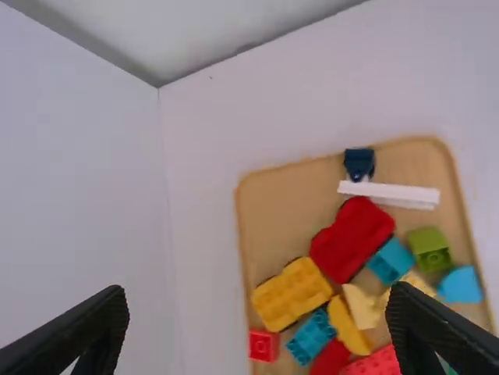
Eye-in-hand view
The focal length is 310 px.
The distance separating the lego blocks from the fingertips is 281 millimeters.
